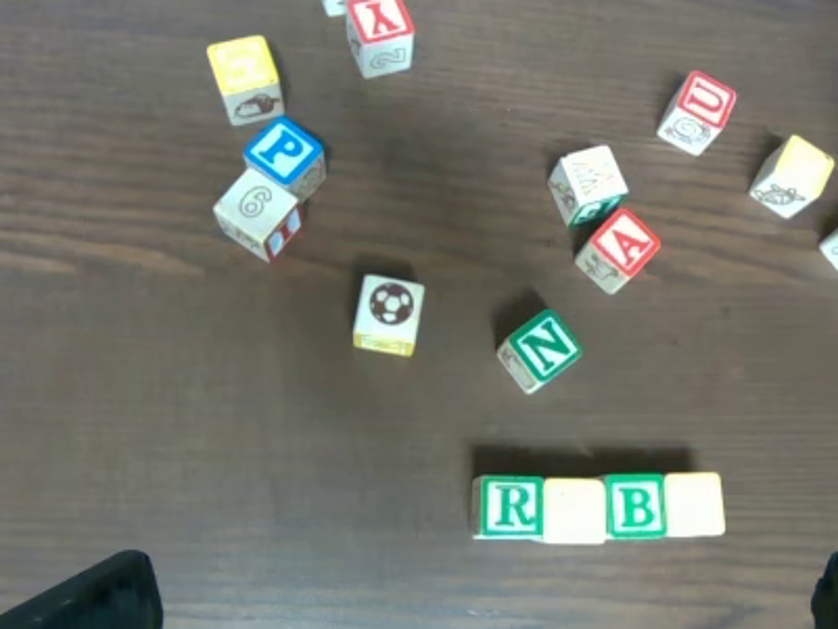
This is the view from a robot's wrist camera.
(1) How distant is the cube at pixel (701, 107) from the gripper fingertips in cm? Digits only.
Solution: 36.3
(2) How far is it, along the gripper's heading, from the fingertips to the pale block at pixel (575, 496) in cm? Digits only.
Solution: 18.9
(3) is the pale block at pixel (575, 496) more right than the gripper fingers
Return a boolean.
Solution: true
